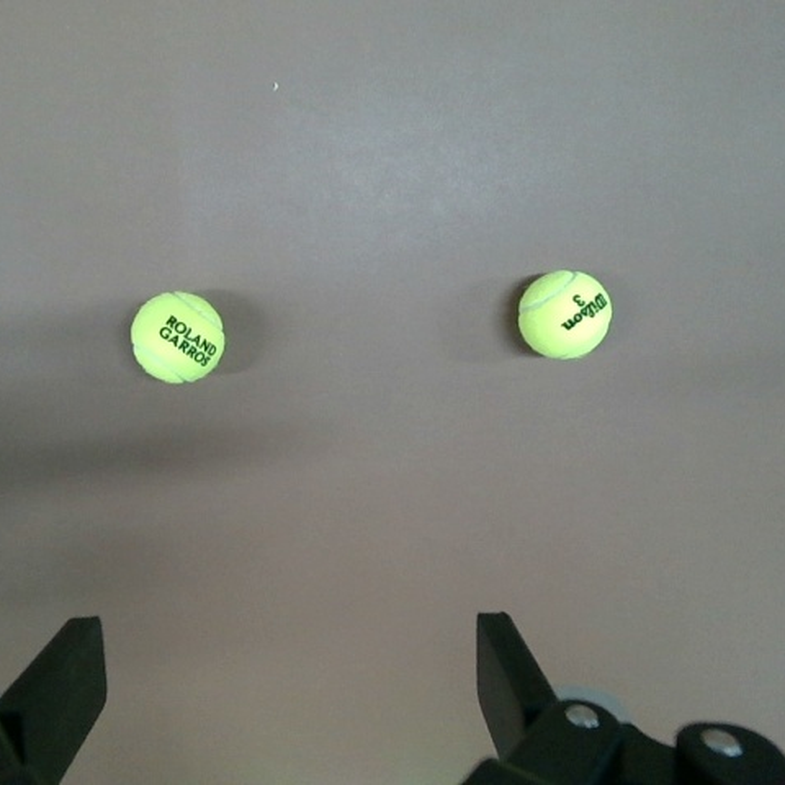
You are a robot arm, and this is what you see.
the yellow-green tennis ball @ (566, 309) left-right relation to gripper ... right
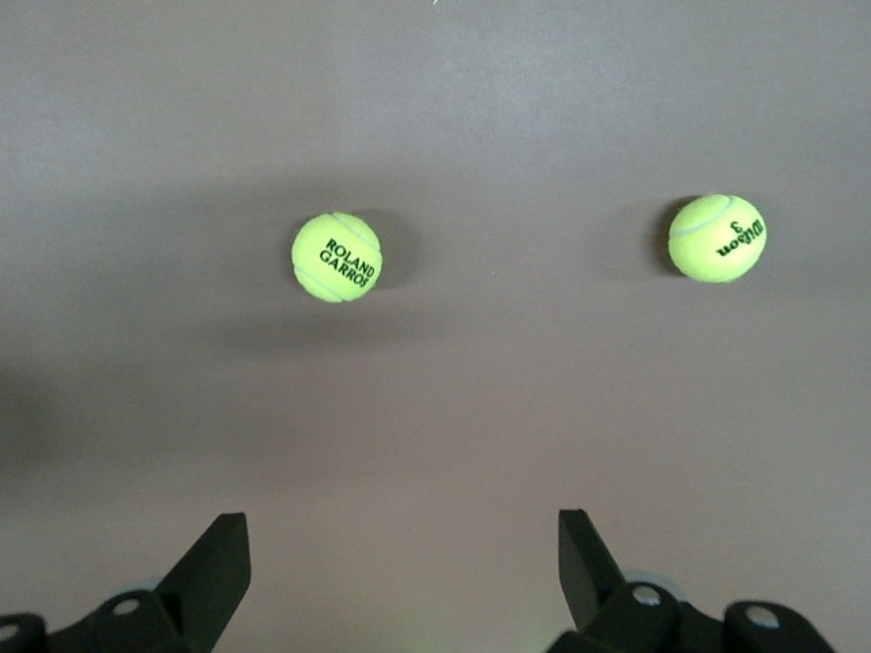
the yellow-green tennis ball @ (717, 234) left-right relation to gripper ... right
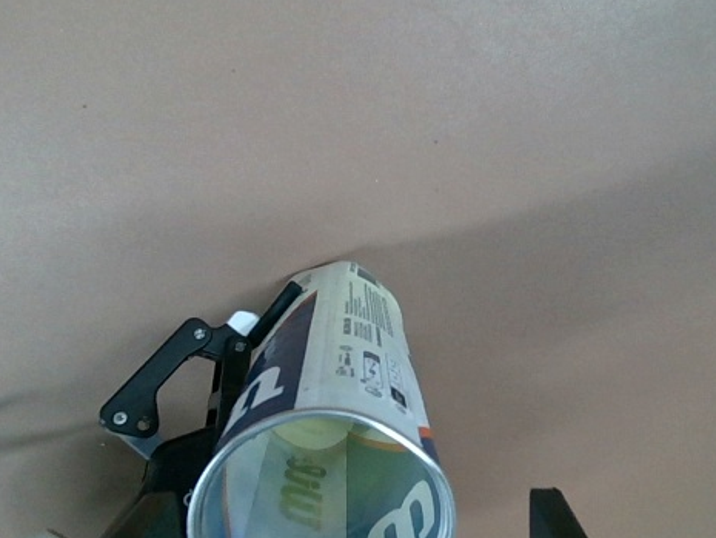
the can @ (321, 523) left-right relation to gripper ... left
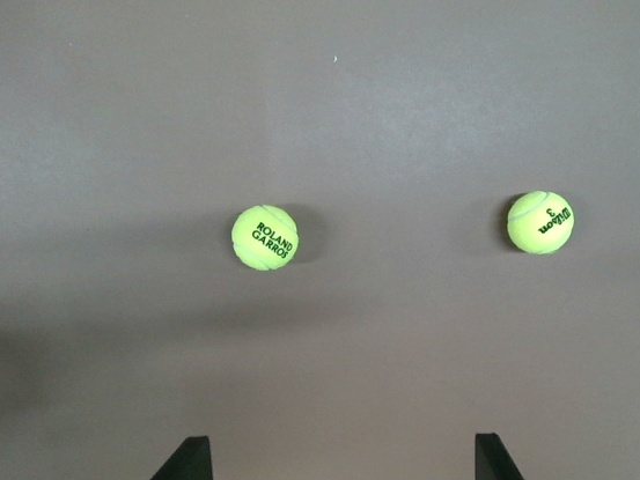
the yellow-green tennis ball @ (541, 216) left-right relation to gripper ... right
